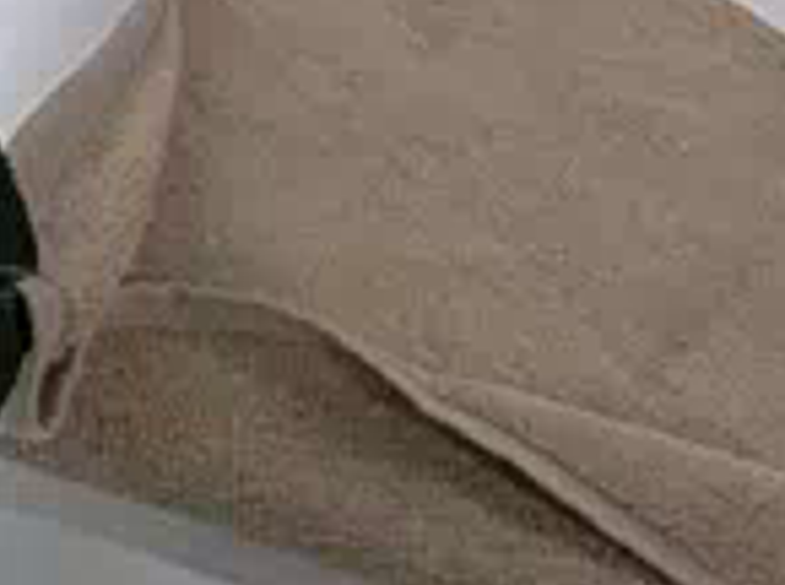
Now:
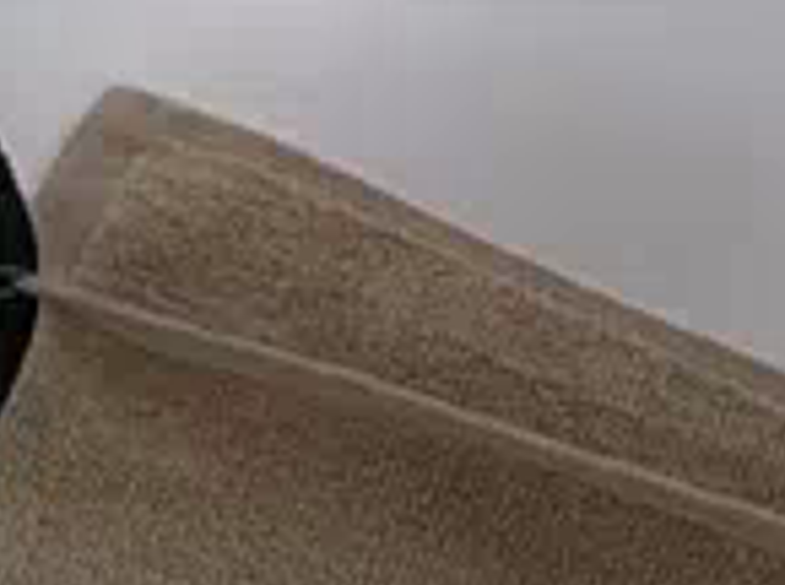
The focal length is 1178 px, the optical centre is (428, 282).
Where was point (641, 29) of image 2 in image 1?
out of view
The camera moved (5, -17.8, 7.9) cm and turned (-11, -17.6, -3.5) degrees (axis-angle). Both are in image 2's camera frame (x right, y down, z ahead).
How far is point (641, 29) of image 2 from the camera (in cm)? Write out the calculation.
Same point in image 1: out of view, so can't triangulate
Depth by eye: about 28.1 cm
